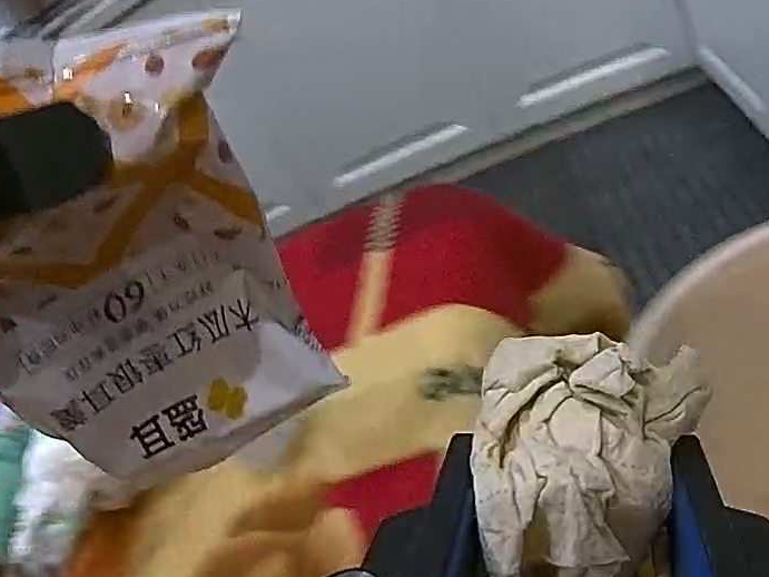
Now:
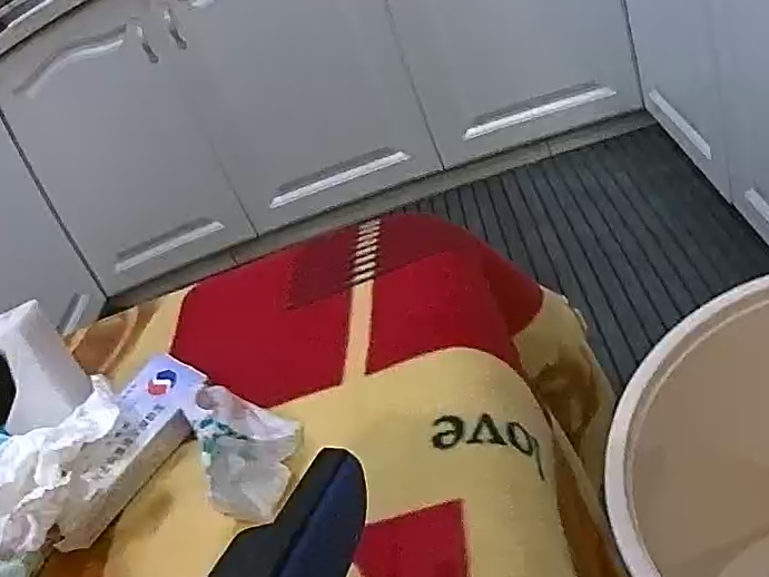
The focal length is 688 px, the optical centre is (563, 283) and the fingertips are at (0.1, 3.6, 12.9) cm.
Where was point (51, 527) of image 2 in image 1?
[94, 488]
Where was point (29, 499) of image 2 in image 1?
[72, 463]
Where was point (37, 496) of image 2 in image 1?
[79, 460]
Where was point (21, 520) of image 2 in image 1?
[66, 483]
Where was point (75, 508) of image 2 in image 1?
[115, 470]
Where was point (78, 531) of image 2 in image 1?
[118, 492]
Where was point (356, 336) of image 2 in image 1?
[364, 300]
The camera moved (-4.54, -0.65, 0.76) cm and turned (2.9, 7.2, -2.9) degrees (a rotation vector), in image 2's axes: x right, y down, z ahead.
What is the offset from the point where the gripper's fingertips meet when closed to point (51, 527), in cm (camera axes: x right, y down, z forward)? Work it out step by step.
In image 1: (94, 488)
Lens distortion: significant, but it mostly cancels in the depth
Corrected for the turn = (94, 488) rotated by (-2.9, -7.2, 2.9) degrees = (-68, 521)
Parallax in x = -68 - 51 = -119 px
Pixels from centre = -68 - 563 = -631 px
Depth = (focal length · move right - pixels from centre · move ahead) / parallax = (688 · (-4.54) - (-631) · 0.76) / (-119) = (-3123.52 - (-479.56)) / (-119) = -2643.96 / (-119) = 22.2 cm
Right of the camera ≈ -22.1 cm
Down from the camera ≈ 10.5 cm
Offset = (right, down, depth) - fingertips = (-22.1, 10.5, 22.2) - (0.1, 3.6, 12.9) = (-22.2, 6.9, 9.3) cm
Between the fingers? no
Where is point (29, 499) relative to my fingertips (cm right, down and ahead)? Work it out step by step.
In image 1: (72, 463)
Lens distortion: significant, but it mostly cancels in the depth
Corrected for the turn = (72, 463) rotated by (-2.9, -7.2, 2.9) degrees = (-92, 492)
Parallax in x = -92 - 29 = -121 px
Pixels from centre = -92 - 563 = -655 px
Depth = (focal length · move right - pixels from centre · move ahead) / parallax = (688 · (-4.54) - (-655) · 0.76) / (-121) = (-3123.52 - (-497.8)) / (-121) = -2625.72 / (-121) = 21.7 cm
Right of the camera ≈ -22.8 cm
Down from the camera ≈ 9.2 cm
Offset = (right, down, depth) - fingertips = (-22.8, 9.2, 21.7) - (0.1, 3.6, 12.9) = (-22.9, 5.6, 8.8) cm
Between the fingers? no
